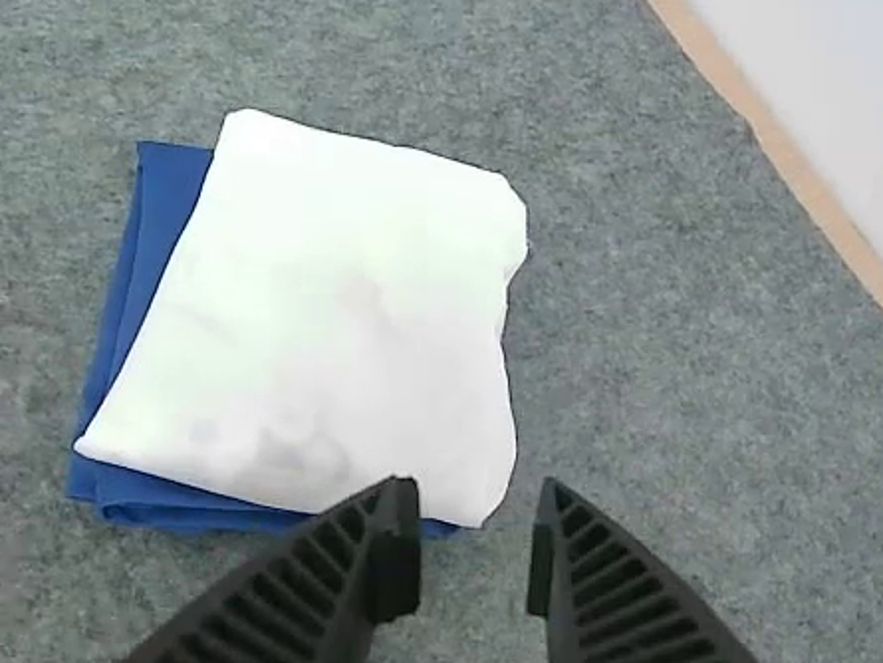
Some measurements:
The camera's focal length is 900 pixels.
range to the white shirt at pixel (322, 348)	29.9 centimeters
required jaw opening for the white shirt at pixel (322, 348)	12.0 centimeters
